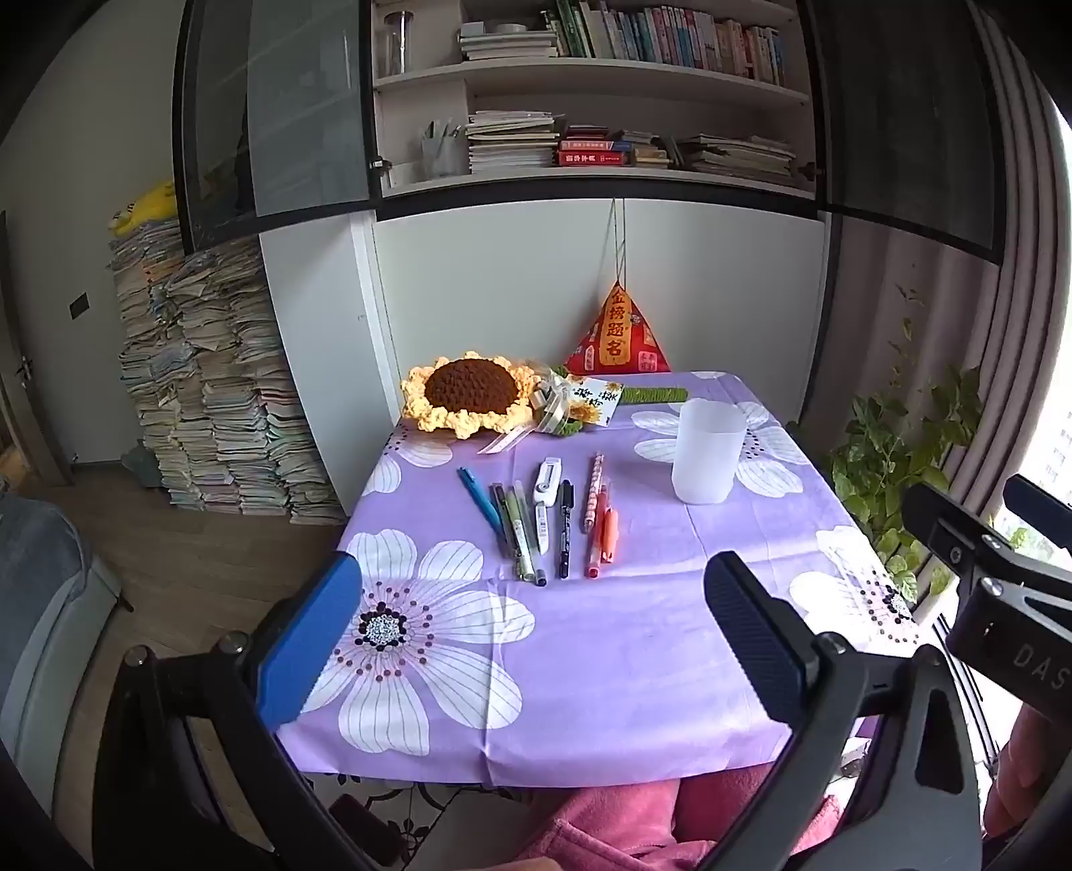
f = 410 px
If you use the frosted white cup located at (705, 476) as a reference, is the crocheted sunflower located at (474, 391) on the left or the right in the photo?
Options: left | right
left
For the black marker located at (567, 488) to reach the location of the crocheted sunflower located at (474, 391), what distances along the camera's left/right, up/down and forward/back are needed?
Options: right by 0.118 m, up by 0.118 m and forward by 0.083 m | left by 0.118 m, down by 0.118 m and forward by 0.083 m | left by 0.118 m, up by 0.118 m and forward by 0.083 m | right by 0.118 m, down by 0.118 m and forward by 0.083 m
left by 0.118 m, up by 0.118 m and forward by 0.083 m
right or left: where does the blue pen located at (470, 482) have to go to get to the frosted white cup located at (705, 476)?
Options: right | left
right
